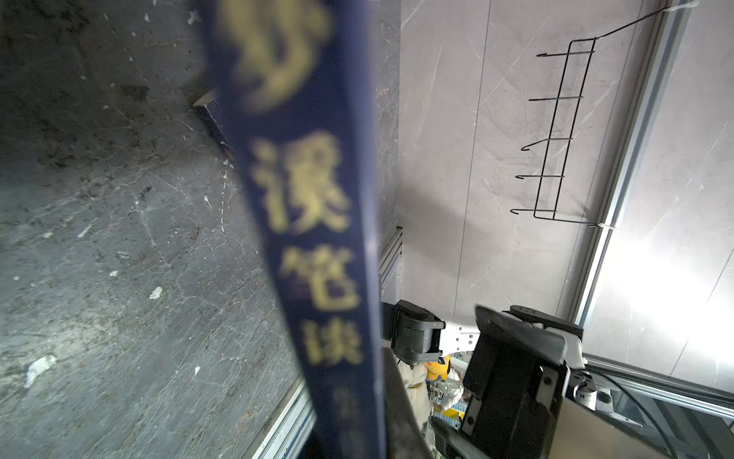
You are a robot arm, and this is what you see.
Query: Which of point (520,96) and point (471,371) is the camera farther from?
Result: Point (520,96) is farther.
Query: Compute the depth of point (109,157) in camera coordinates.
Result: 13.6 cm.
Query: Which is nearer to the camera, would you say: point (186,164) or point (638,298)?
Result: Point (186,164), I think.
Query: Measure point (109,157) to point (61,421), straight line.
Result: ~12.8 cm
